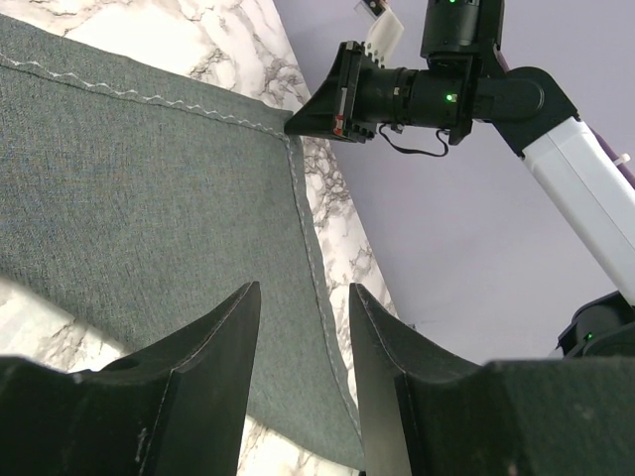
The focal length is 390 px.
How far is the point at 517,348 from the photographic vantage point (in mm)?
691

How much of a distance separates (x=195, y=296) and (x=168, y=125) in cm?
14.5

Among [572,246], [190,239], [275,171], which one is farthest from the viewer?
[572,246]

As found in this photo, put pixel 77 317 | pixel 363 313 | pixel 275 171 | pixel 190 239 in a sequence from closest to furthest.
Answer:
pixel 363 313 < pixel 77 317 < pixel 190 239 < pixel 275 171

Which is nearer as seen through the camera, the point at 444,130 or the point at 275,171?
the point at 444,130

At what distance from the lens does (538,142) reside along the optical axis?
0.34 metres

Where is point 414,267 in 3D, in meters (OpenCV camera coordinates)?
(0.165, 0.043, 0.681)

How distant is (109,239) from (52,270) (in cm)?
4.2

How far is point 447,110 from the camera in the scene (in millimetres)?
371

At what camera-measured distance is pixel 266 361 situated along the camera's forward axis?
0.38m

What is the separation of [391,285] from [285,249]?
1.066 feet

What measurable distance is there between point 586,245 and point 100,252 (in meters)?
0.40

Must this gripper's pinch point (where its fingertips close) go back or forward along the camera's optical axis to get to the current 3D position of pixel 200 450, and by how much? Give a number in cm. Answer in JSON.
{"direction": "back", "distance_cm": 7.6}

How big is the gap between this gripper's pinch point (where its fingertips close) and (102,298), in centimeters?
17.0

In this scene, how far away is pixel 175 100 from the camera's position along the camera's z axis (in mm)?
336

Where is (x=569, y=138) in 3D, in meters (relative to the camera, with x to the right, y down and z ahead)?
(0.213, -0.089, 0.329)

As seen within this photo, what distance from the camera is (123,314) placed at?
0.859ft

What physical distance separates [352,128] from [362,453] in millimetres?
391

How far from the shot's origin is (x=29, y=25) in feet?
0.80

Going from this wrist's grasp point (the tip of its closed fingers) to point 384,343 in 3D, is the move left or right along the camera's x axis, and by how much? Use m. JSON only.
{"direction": "right", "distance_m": 0.021}

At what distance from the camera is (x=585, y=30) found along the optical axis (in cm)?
46.0

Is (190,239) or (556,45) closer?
(190,239)

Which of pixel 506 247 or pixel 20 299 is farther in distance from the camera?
pixel 506 247

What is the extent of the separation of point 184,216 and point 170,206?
0.048 feet

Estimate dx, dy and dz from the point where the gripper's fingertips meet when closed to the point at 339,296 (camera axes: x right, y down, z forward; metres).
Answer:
(0.034, 0.055, 0.390)

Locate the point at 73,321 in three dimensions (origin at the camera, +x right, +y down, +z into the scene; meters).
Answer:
(-0.150, 0.048, 0.235)

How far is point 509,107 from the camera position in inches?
13.50
